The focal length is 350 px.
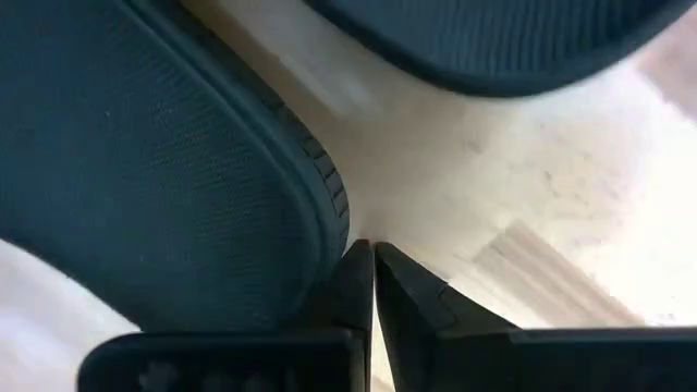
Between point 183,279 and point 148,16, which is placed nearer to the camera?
point 148,16

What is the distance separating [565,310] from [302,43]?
11.1 centimetres

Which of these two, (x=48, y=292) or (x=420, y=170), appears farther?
(x=48, y=292)

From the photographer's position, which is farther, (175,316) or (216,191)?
(175,316)

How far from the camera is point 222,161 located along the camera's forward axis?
0.354ft

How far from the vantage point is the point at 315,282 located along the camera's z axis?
0.12 meters

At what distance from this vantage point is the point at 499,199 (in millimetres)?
100

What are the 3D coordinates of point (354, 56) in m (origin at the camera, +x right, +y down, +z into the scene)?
(0.002, -0.036, 0.092)

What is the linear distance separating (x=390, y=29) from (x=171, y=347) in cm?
8.1

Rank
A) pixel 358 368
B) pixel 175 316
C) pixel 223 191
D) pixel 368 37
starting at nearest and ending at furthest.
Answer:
pixel 358 368 < pixel 368 37 < pixel 223 191 < pixel 175 316

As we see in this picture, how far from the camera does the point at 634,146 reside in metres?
0.09

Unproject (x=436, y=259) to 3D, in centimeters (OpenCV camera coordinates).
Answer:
(2.7, 2.0, 11.0)

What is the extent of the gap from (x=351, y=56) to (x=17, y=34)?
0.319 feet

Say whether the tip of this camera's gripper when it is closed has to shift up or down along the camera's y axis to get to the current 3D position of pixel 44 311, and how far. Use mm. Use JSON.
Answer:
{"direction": "down", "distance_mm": 30}

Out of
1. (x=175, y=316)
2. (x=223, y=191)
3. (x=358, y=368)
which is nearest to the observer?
(x=358, y=368)

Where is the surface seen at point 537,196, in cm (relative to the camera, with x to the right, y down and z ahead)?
(5.2, 0.0, 9.8)

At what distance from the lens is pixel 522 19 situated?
82mm

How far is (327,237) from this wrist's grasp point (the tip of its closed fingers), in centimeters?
1.8

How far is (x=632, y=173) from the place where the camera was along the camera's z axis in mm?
92

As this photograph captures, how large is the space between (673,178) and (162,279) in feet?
0.53

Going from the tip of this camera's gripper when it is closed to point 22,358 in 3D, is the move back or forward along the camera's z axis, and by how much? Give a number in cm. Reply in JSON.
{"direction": "forward", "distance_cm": 5.1}

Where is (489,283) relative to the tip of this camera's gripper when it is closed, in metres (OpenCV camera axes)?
(0.033, 0.009, 0.001)

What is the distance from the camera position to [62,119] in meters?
0.11

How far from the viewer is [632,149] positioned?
3.53 inches

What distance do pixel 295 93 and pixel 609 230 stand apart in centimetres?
9.5

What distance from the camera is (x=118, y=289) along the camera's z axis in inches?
5.28
